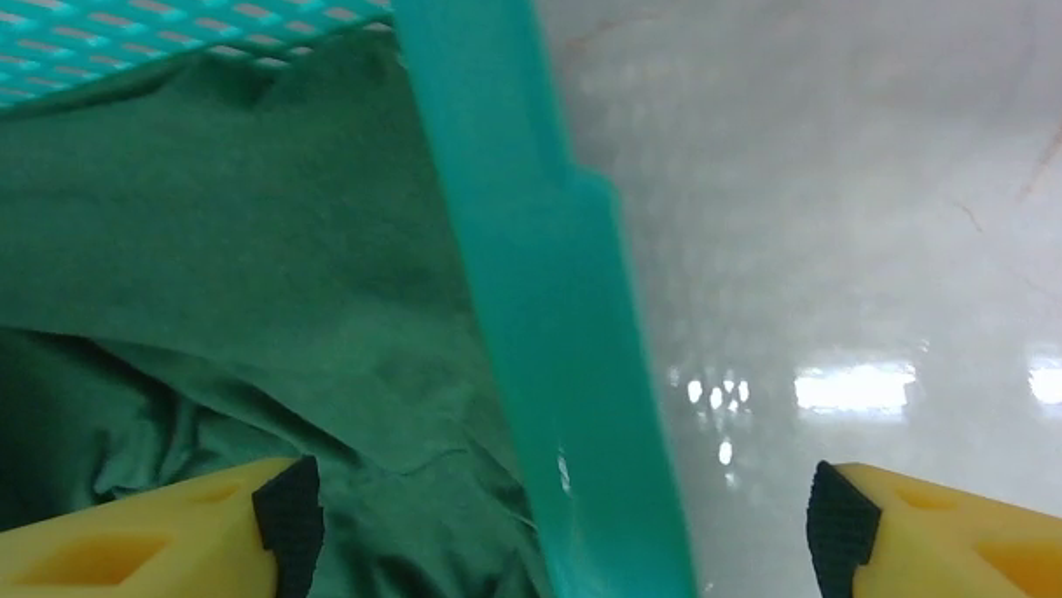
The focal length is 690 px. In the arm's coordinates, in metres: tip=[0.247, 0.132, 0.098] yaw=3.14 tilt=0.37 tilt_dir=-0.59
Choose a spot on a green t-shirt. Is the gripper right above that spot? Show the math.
Green t-shirt: pixel (210, 249)
Where the gripper would land: (668, 296)
Offset right in the picture ≈ -0.120 m
Offset up in the picture ≈ 0.008 m
Picture right, in the arm's axes = (cos(yaw), sin(yaw)) = (cos(3.14), sin(3.14)) = (-1.000, 0.002)
Picture up, in the arm's axes = (-sin(yaw), cos(yaw)) = (-0.002, -1.000)
Move = offset right × picture right + offset up × picture up = -0.120 × (-1.000, 0.002) + 0.008 × (-0.002, -1.000) = (0.120, -0.008) m
Goal = tip + move = (0.247, 0.132) + (0.120, -0.008) = (0.367, 0.124) m
Distance to move = √(0.120² + (-0.008)²) = 0.120 m
Lined up (within 0.02 m)? 0.120 ≥ 0.02, so no
